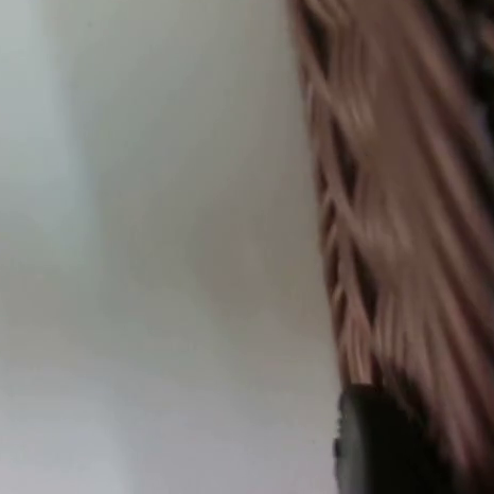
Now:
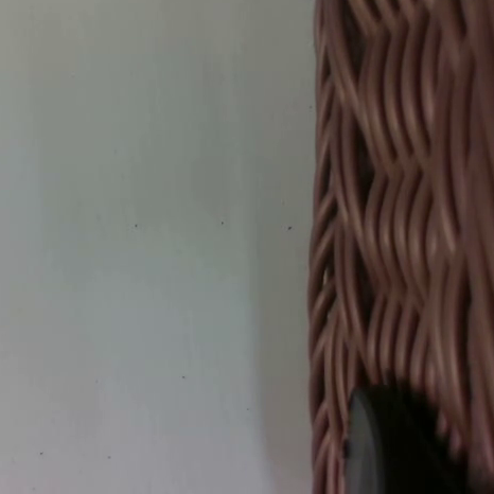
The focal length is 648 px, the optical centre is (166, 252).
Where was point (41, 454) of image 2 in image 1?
out of view
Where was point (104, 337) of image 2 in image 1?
out of view
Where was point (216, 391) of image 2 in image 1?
out of view
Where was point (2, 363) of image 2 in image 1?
out of view
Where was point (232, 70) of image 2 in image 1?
out of view
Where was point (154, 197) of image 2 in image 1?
out of view
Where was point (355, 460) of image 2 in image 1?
on the gripper
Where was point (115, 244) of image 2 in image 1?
out of view
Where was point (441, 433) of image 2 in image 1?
on the gripper
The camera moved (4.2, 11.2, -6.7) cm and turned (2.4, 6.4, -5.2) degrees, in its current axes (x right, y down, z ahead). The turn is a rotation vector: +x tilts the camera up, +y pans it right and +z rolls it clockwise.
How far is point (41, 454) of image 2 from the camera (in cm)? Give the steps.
In image 1: out of view, so can't triangulate
Estimated depth ≈ 22.9 cm
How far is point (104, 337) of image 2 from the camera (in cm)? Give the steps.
In image 1: out of view, so can't triangulate
Estimated depth ≈ 23.5 cm
